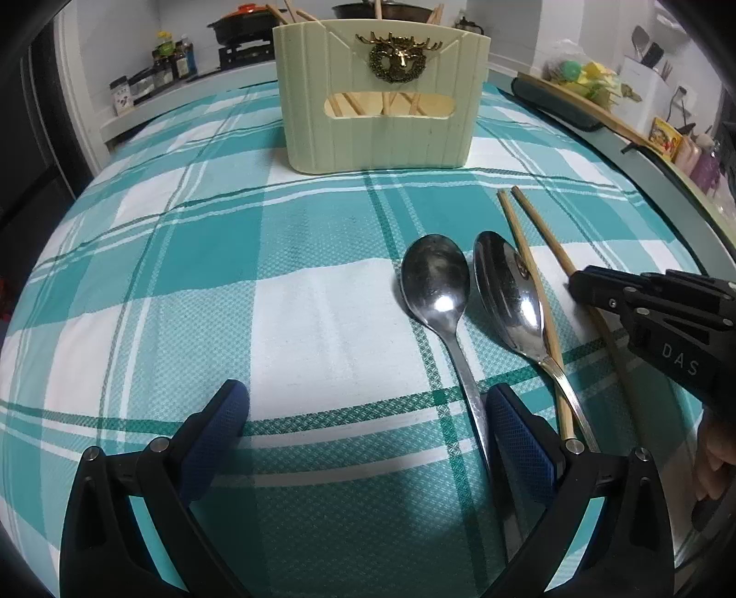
the checked tablecloth at (184, 258) camera distance = 6.1 inches
camera depth of the cream holder at (382, 97) = 6.4 inches
further back: the spot at pixel (371, 233) or the spot at pixel (271, 370) = the spot at pixel (371, 233)
